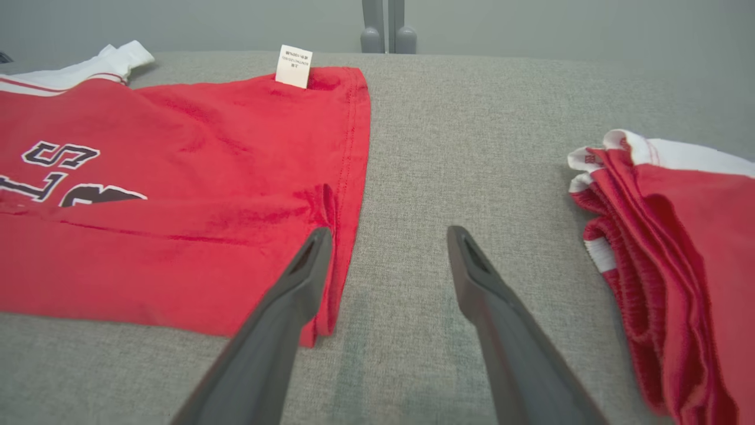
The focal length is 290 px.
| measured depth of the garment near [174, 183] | 20.5 cm. |
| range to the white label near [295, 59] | 24.5 cm. |
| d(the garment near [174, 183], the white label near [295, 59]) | 13.8 cm. |
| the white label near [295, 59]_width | 2.7 cm. |
